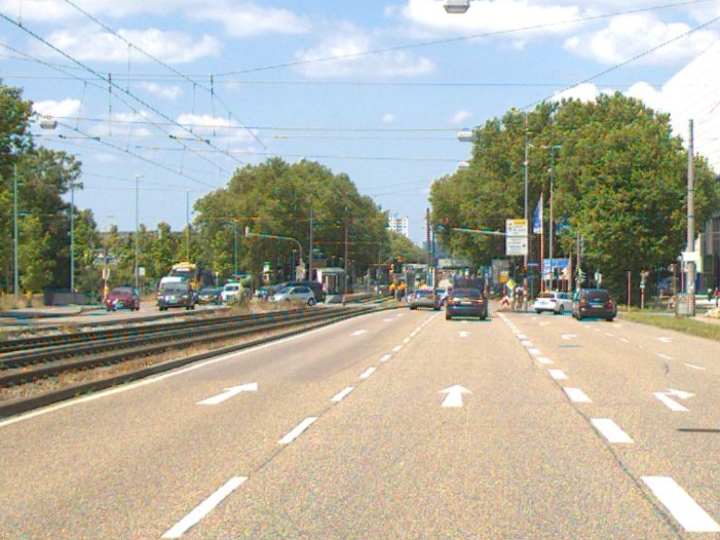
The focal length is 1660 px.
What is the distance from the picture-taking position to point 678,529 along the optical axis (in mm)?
10252

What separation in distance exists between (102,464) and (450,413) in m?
6.26

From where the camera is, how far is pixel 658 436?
54.6 ft

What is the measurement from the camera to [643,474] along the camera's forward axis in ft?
42.8

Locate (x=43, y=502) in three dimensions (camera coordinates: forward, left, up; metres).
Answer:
(11.70, 2.17, -1.53)

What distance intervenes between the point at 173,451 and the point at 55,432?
244 cm

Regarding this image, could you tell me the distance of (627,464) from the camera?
1396 cm

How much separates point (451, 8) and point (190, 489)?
31.4 meters

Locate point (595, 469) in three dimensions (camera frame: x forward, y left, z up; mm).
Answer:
(13648, -1950, -1584)

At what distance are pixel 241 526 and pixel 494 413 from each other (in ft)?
30.6

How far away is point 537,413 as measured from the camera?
19606 millimetres

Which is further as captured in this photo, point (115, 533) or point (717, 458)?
point (717, 458)

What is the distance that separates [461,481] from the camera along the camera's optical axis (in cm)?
1281

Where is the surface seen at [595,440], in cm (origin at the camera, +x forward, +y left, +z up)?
(1600, -228, -159)

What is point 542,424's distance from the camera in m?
18.0

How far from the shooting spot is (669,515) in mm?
10792

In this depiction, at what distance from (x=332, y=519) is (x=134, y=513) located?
1.37m

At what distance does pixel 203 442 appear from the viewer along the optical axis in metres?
16.0

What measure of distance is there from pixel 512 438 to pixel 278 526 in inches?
241
